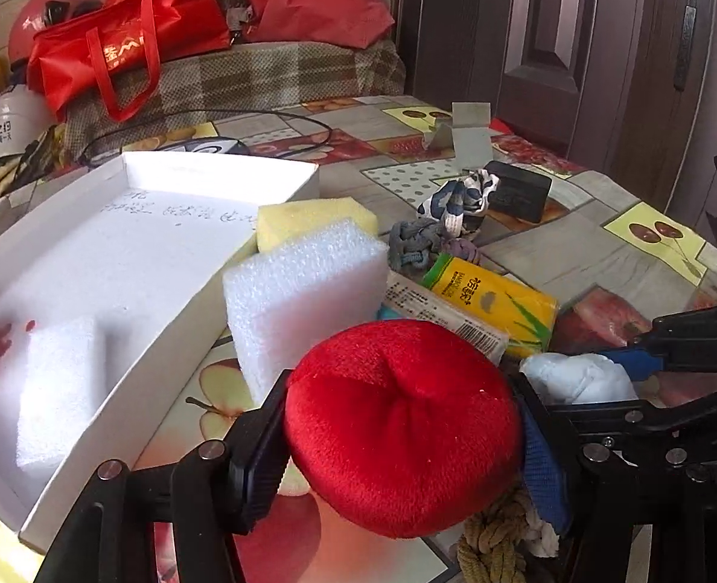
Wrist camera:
Which is closest to the camera between the spot at (114, 90) and the spot at (632, 309)?
A: the spot at (114, 90)
B: the spot at (632, 309)
B

How far off is the spot at (546, 278) from the spot at (632, 309)?
A: 3.3 centimetres
B: 15.7 centimetres
C: 7.2 centimetres
C

What depth would a depth sensor at the camera report for the spot at (541, 368)?
A: 20.1 centimetres
B: 13.0 centimetres
C: 8.4 centimetres
B

